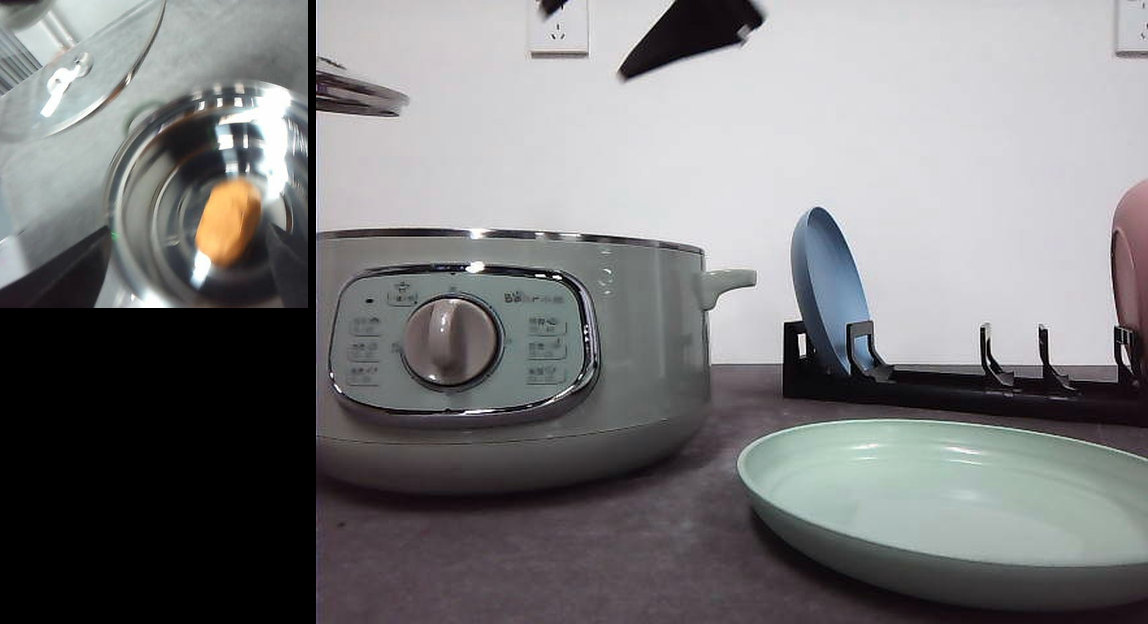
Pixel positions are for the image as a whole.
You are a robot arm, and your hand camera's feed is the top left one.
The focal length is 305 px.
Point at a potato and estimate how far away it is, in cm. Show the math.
Position in the image: (229, 219)
Opposite edges: (212, 262), (247, 179)
Span in pixels = sqrt((247 - 212)^2 + (262 - 179)^2) = 90 px
True span: about 9.1 cm
Depth = focal length * true span / span in pixels = 305 * 9.1 / 90 = 30.8 cm
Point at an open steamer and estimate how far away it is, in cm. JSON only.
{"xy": [163, 196], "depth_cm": 38.5}
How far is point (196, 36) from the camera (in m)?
0.580
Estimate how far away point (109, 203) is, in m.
0.306
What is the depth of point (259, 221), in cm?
35.5
